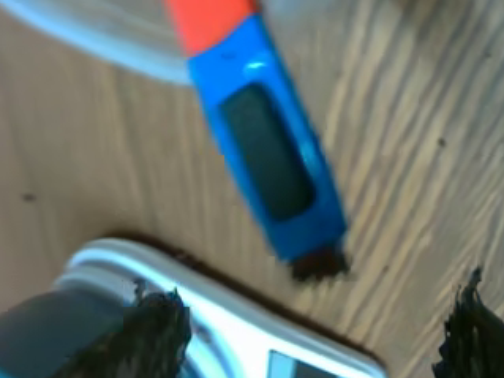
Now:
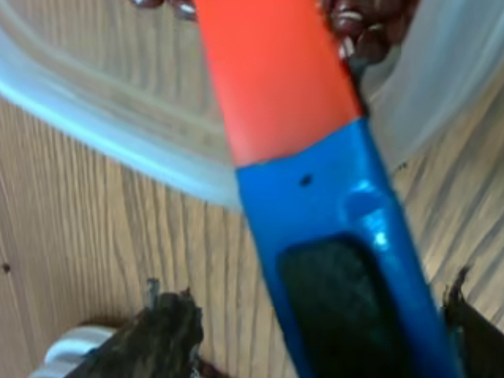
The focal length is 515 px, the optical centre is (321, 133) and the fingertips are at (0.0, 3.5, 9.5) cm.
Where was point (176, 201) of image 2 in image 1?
[166, 124]
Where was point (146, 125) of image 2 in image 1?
[132, 37]
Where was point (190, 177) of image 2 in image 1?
[160, 67]
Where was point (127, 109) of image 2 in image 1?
[118, 27]
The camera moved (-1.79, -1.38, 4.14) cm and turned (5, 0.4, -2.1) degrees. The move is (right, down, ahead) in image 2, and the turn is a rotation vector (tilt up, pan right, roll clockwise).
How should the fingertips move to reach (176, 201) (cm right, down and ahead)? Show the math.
In image 1: (166, 124)
Lens distortion: small
With the camera's turn undone = (166, 124) rotated by (-5, -0.4, 2.1) degrees = (161, 163)
Shift in y = 163 - 201 = -38 px
Pixels from centre = 163 - 133 = 30 px
Depth = (focal length * move down - pixels from centre * move ahead) / shift = (515 * (-1.38) - 30 * 4.14) / (-38) = (-710.7 - 124.2) / (-38) = -834.9 / (-38) = 22.0 cm
Right of the camera = (x - centre x) * depth / focal length = (176 - 321) * 22.0 / 515 = -6.2 cm
Down from the camera = (y - centre y) * depth / focal length = (201 - 133) * 22.0 / 515 = 2.9 cm
From the fingertips = (right, down, depth) - fingertips = (-6.2, 2.9, 22.0) - (0.0, 3.5, 9.5) = (-6.2, -0.6, 12.5) cm
Between the fingers? no
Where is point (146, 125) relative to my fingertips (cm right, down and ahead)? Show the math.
In image 1: (132, 37)
Lens distortion: small
With the camera's turn undone = (132, 37) rotated by (-5, -0.4, 2.1) degrees = (133, 76)
Shift in y = 76 - 125 = -49 px
Pixels from centre = 76 - 133 = -57 px
Depth = (focal length * move down - pixels from centre * move ahead) / shift = (515 * (-1.38) - (-57) * 4.14) / (-49) = (-710.7 - (-235.98)) / (-49) = -474.72 / (-49) = 9.7 cm
Right of the camera = (x - centre x) * depth / focal length = (146 - 321) * 9.7 / 515 = -3.3 cm
Down from the camera = (y - centre y) * depth / focal length = (125 - 133) * 9.7 / 515 = -0.2 cm
From the fingertips = (right, down, depth) - fingertips = (-3.3, -0.2, 9.7) - (0.0, 3.5, 9.5) = (-3.3, -3.7, 0.2) cm
Between the fingers? no
